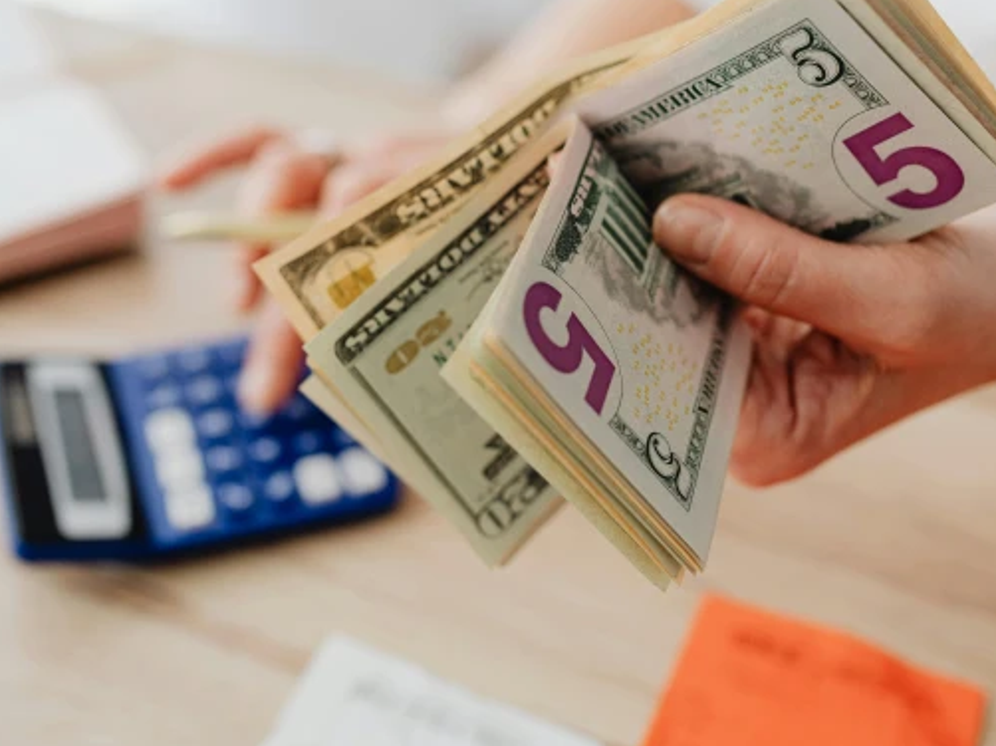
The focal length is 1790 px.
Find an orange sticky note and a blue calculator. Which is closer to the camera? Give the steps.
Orange sticky note: at (804, 695), depth ≈ 43.3 cm
Blue calculator: at (165, 459), depth ≈ 49.8 cm
Depths: 43.3 < 49.8
Closer to the camera: orange sticky note
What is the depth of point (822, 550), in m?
0.475
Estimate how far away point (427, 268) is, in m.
0.389
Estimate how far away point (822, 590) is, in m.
0.464
